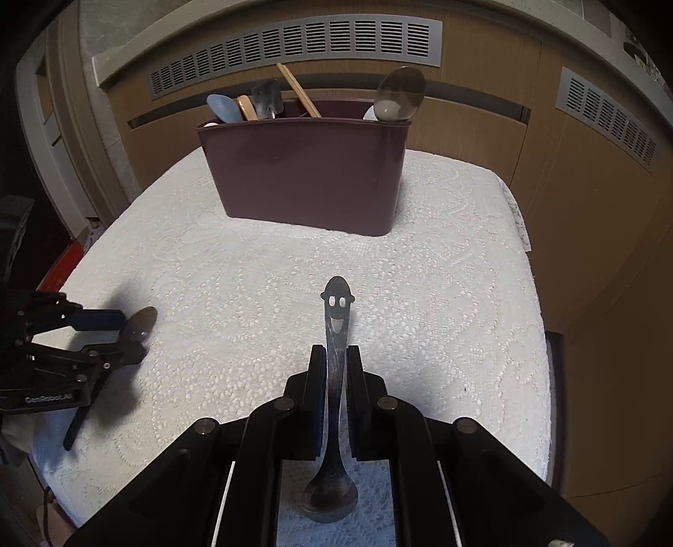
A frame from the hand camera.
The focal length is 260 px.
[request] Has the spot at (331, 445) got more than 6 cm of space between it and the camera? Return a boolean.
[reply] true
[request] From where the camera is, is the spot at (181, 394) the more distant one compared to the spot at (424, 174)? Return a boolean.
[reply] false
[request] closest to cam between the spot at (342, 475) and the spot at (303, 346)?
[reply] the spot at (342, 475)
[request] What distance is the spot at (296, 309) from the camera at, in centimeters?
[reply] roughly 18.2 cm
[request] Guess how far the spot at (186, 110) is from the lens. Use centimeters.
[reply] roughly 39.2 cm
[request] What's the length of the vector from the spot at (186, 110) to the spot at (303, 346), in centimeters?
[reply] roughly 56.0 cm
